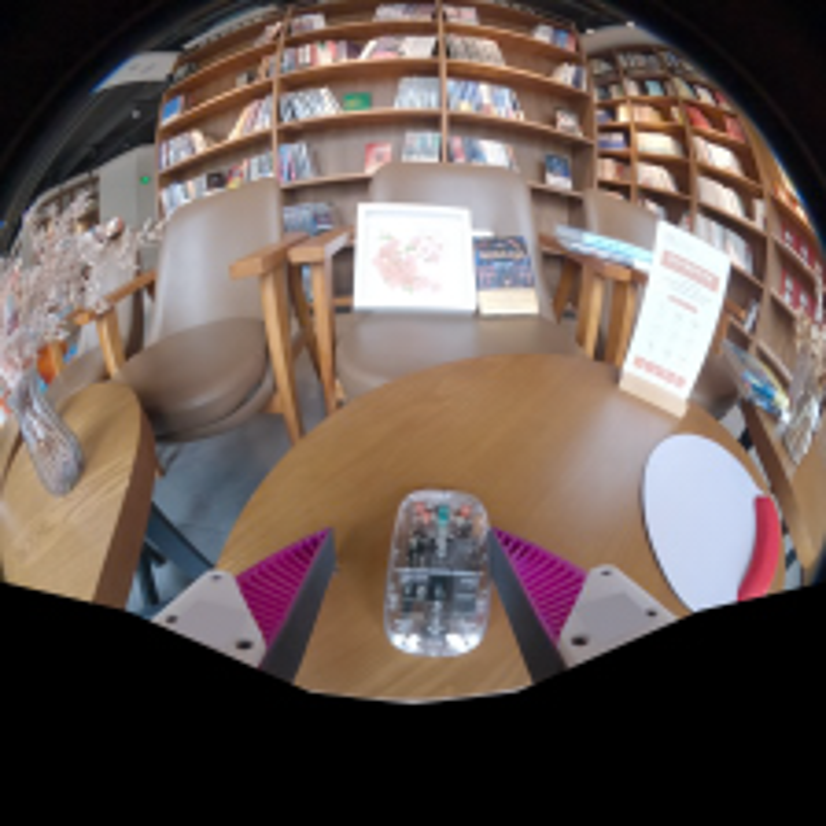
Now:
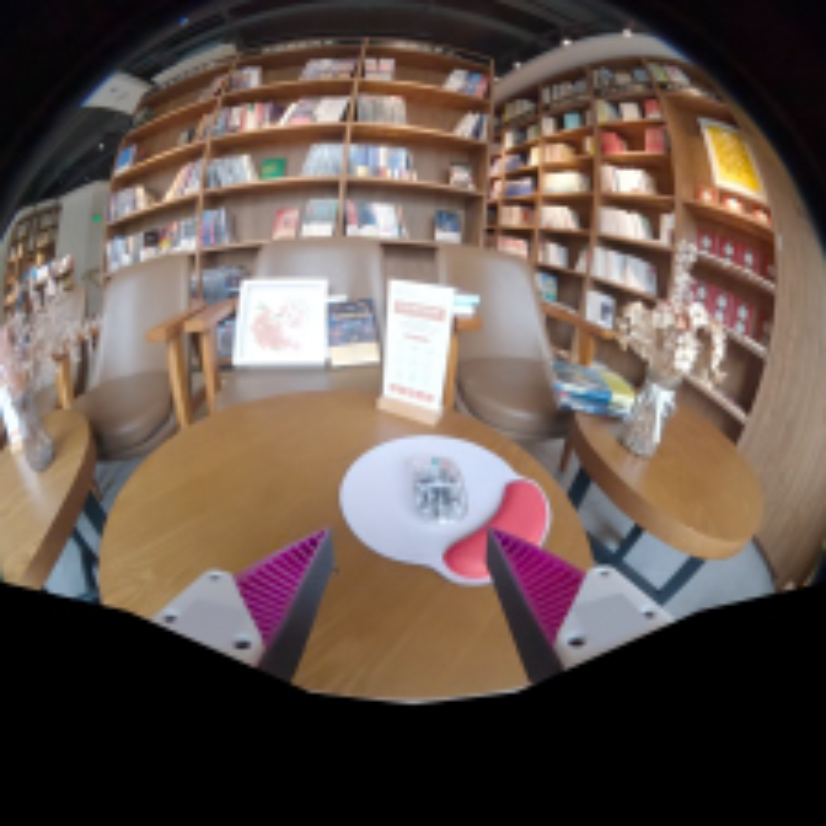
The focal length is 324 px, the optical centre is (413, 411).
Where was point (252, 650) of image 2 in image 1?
on the gripper
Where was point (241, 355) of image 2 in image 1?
[363, 296]
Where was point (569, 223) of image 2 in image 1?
[668, 184]
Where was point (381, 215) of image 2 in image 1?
[490, 153]
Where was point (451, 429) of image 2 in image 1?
[697, 426]
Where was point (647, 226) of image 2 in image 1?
[741, 206]
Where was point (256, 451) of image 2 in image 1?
[495, 463]
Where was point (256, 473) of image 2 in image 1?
[517, 510]
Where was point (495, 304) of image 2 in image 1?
hidden
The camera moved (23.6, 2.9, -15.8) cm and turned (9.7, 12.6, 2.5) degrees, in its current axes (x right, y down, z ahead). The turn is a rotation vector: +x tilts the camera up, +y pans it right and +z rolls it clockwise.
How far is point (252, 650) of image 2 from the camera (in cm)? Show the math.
In image 1: it moves with the camera, so can't triangulate
Estimated depth ≈ 5.8 cm
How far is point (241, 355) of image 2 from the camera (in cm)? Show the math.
In image 1: (363, 296)
Lens distortion: too large to triangulate
Estimated depth ≈ 88.1 cm
